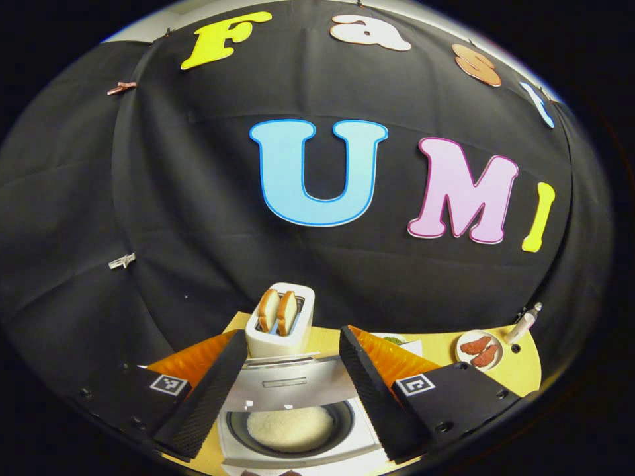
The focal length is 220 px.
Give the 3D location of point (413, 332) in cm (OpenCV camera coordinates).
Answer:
(35.6, 37.6, 63.0)

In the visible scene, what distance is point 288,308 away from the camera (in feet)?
1.47

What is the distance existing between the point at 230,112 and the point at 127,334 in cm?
90.0

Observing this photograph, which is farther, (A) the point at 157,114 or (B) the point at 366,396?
(A) the point at 157,114

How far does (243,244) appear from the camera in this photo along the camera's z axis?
0.56m

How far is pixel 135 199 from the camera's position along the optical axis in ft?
1.52

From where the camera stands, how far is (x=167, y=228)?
1.740 ft

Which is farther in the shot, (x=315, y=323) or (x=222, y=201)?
(x=315, y=323)

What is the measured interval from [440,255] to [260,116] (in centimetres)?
62.8

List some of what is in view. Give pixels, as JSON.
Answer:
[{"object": "toaster", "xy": [279, 345]}, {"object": "inner pot", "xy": [290, 429]}]

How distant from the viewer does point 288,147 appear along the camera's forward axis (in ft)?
1.51

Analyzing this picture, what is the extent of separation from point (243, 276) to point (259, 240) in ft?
0.48

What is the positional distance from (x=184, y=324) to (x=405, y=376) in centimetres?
85.0

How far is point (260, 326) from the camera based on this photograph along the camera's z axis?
1.382ft

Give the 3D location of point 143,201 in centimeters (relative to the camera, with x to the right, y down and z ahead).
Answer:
(-52.8, -13.6, 47.7)

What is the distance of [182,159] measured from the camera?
458mm

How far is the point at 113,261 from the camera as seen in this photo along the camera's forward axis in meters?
0.43

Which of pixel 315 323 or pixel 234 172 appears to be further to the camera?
pixel 315 323
